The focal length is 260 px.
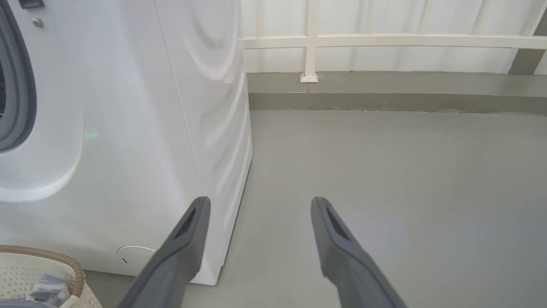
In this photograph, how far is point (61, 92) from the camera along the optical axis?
0.237 metres

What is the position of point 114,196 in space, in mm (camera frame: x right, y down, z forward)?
(-196, 52, 295)

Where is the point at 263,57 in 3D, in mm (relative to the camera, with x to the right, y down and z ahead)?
(-40, -393, 1048)

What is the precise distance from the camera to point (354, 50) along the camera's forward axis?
1051 mm

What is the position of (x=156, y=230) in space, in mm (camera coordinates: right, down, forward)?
(-160, 105, 332)

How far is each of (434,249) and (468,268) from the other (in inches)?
2.28

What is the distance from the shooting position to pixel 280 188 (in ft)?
2.104

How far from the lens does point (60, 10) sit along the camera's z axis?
17.5 centimetres

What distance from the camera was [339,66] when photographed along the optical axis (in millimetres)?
1090

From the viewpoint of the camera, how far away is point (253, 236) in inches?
20.65

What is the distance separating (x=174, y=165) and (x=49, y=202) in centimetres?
21.6

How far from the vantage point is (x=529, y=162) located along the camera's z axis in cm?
69.3

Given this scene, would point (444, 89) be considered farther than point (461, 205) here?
Yes

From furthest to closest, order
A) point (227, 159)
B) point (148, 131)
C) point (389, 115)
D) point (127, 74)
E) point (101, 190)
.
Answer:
point (389, 115) > point (227, 159) > point (101, 190) > point (148, 131) > point (127, 74)

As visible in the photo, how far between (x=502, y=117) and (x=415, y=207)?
593 mm

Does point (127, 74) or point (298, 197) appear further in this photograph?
point (298, 197)

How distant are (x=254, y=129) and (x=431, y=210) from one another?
0.552 meters

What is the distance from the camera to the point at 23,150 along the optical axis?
289 mm

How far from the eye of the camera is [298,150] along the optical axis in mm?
769

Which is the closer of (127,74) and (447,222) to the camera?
(127,74)

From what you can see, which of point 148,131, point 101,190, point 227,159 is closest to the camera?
point 148,131

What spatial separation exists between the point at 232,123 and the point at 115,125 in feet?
0.890

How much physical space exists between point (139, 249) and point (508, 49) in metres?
1.420
